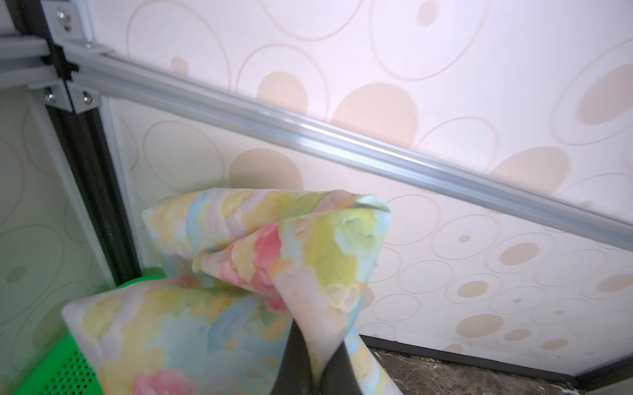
> how about point (x=485, y=189), is it farther than 10 centimeters from the camera
Write 1 for yes and 0 for no.
1
> Is point (x=193, y=26) in excess of 50 centimeters from the lens? Write 1 for yes and 0 for no.
0
> Which one's further back, point (x=307, y=24) or point (x=540, y=348)? Use a full sentence.
Comparing point (x=540, y=348) and point (x=307, y=24), the more distant object is point (x=540, y=348).
> Distance of point (x=304, y=21) from the lens in centimeters? A rough figure will do. Tell me briefly.
The range from the camera to point (x=304, y=21) is 21 centimeters.
> Guess how far point (x=138, y=13) is from the lens. I need it in centimeters. A rough figure will do. Tell me briefly.
The picture puts point (x=138, y=13) at a depth of 21 centimeters.
> Point (x=527, y=100) — depth in centimeters? A rough figure will do. Tell me briefly.
The picture puts point (x=527, y=100) at a depth of 24 centimeters.
> Work out how far point (x=193, y=26) is from point (x=307, y=24). I need it in centimeters. A rough figure will do. Use a full sentence.
Measured point to point, point (x=193, y=26) and point (x=307, y=24) are 11 centimeters apart.
